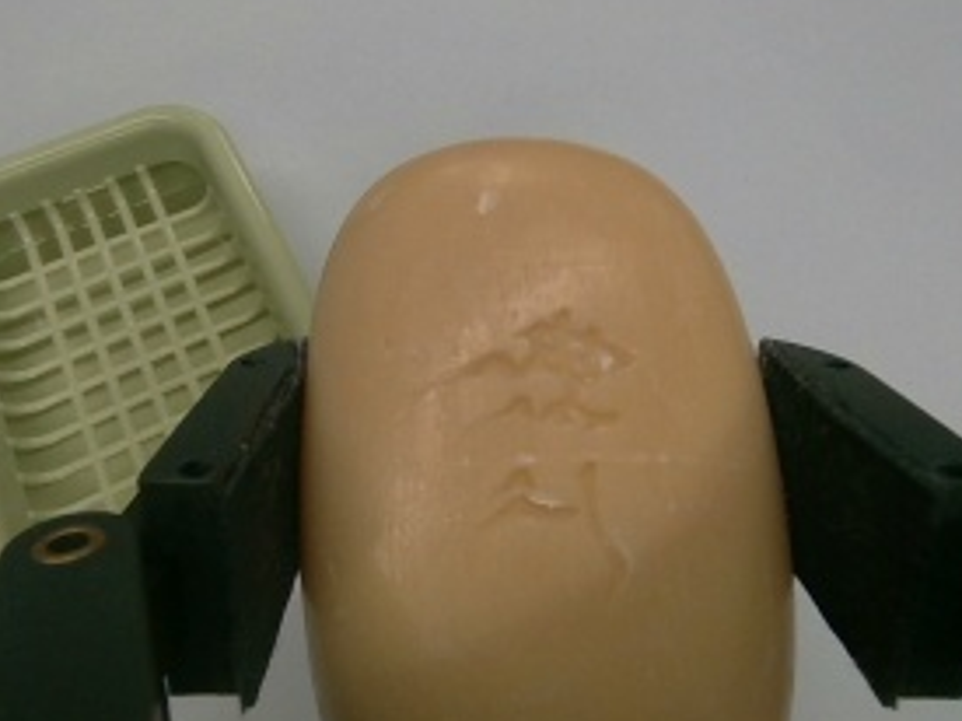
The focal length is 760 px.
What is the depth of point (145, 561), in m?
0.066
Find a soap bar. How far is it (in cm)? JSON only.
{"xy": [543, 547], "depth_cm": 7.3}
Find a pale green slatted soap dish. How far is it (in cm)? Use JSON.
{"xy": [103, 271], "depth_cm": 19.9}
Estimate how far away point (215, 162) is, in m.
0.198
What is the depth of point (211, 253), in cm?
20.2
